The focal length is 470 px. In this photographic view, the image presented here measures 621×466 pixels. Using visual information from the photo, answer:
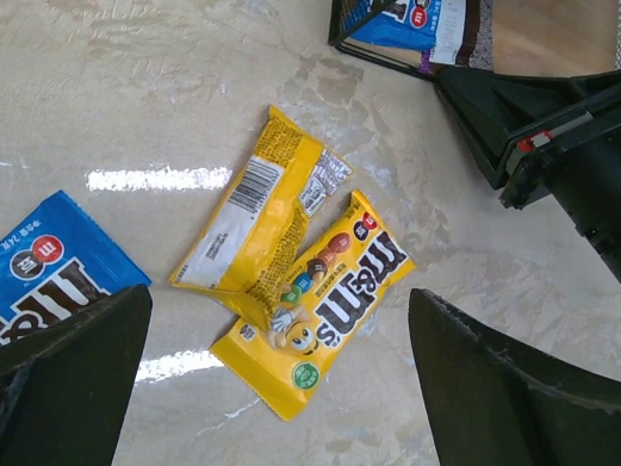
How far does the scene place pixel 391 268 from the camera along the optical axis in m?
0.300

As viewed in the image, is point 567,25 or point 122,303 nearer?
point 122,303

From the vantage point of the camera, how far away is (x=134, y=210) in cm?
24.5

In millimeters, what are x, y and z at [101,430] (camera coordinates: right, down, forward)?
(-51, 48, 112)

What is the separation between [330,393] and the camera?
29.8 centimetres

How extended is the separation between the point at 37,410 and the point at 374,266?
0.228 metres

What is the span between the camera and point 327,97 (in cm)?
30.0

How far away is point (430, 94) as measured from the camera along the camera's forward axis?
0.341 m

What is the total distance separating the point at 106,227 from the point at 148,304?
0.354 feet

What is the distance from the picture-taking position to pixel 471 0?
12.57 inches

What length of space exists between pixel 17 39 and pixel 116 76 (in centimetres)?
4.7

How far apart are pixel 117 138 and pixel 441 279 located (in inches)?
9.34

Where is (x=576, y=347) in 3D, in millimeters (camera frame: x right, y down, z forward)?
(235, 101, 414)

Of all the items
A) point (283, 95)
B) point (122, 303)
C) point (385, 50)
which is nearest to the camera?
point (122, 303)

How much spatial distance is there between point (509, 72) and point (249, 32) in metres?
0.207

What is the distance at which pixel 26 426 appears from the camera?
0.264ft

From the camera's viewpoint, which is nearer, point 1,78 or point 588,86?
point 1,78

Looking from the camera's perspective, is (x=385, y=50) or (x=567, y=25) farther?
(x=567, y=25)

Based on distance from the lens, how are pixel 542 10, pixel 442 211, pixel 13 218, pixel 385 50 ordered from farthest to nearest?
pixel 542 10 > pixel 442 211 > pixel 385 50 > pixel 13 218

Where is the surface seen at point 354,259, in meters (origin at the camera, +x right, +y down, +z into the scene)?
(0.027, 0.016, 0.287)

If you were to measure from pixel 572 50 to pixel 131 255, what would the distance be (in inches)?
15.36

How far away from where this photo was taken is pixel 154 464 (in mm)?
248

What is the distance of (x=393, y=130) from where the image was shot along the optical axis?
32.4 cm
